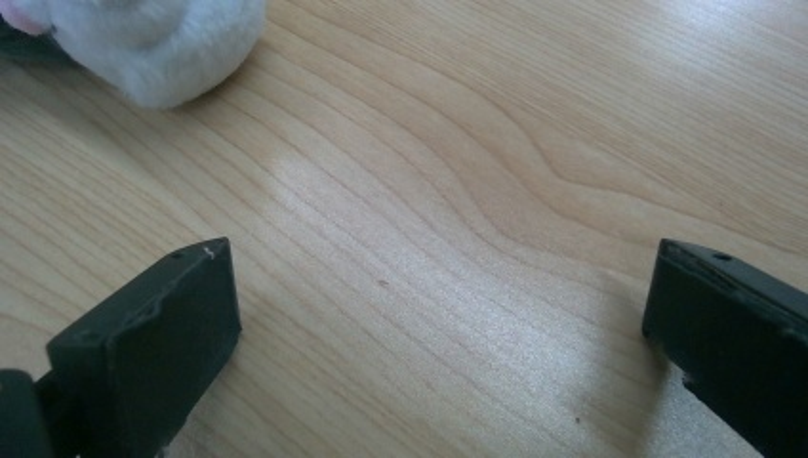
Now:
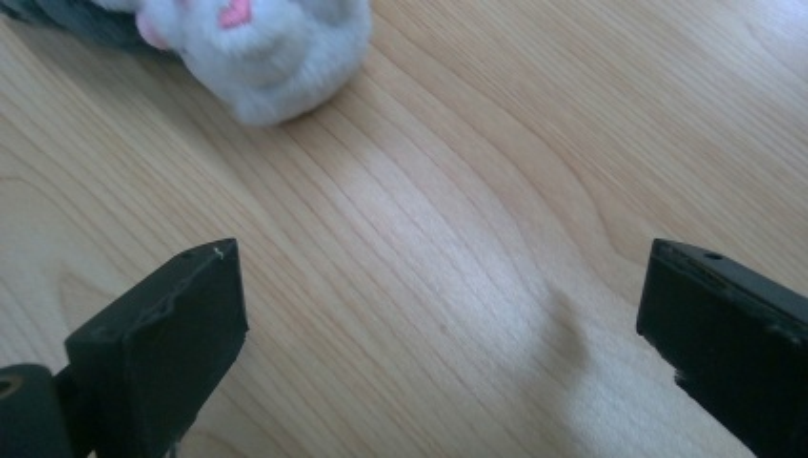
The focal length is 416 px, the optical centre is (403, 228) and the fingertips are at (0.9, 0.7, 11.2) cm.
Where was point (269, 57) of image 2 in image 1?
[136, 5]
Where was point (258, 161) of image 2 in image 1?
[164, 148]
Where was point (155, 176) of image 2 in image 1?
[47, 180]
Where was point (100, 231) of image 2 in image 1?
out of view
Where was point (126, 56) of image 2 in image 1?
[15, 70]
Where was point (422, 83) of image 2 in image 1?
[333, 51]
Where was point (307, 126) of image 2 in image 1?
[216, 108]
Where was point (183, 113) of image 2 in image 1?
[80, 115]
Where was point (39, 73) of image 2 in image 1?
out of view
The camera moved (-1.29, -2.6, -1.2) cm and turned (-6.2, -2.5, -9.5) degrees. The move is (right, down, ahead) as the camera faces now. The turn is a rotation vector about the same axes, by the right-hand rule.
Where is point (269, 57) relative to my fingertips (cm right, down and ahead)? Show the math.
Match in image 1: (136, 5)
Lens distortion: small
Corrected for the turn = (136, 5) rotated by (6.2, 2.5, 9.5) degrees = (188, -93)
Disparity in y = -93 − 57 = -150 px
Pixels from centre = -93 − 228 = -321 px
Depth = (focal length × move down − pixels from centre × move ahead) / disparity = (416 × (-2.6) − (-321) × (-1.2)) / (-150) = (-1081.6 − 385.2) / (-150) = -1466.8 / (-150) = 9.8 cm
Right of the camera = (x − centre x) × depth / focal length = (269 − 403) × 9.8 / 416 = -3.2 cm
Down from the camera = (y − centre y) × depth / focal length = (57 − 228) × 9.8 / 416 = -4.0 cm
Offset = (right, down, depth) − fingertips = (-3.2, -4.0, 9.8) − (0.9, 0.7, 11.2) = (-4.1, -4.7, -1.4) cm
Between the fingers? no
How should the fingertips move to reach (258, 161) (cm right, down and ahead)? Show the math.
Match in image 1: (164, 148)
Lens distortion: small
Corrected for the turn = (164, 148) rotated by (6.2, 2.5, 9.5) degrees = (201, 65)
Disparity in y = 65 − 161 = -96 px
Pixels from centre = 65 − 228 = -163 px
Depth = (focal length × move down − pixels from centre × move ahead) / disparity = (416 × (-2.6) − (-163) × (-1.2)) / (-96) = (-1081.6 − 195.6) / (-96) = -1277.2 / (-96) = 13.3 cm
Right of the camera = (x − centre x) × depth / focal length = (258 − 403) × 13.3 / 416 = -4.6 cm
Down from the camera = (y − centre y) × depth / focal length = (161 − 228) × 13.3 / 416 = -2.1 cm
Offset = (right, down, depth) − fingertips = (-4.6, -2.1, 13.3) − (0.9, 0.7, 11.2) = (-5.5, -2.8, 2.1) cm
Between the fingers? no
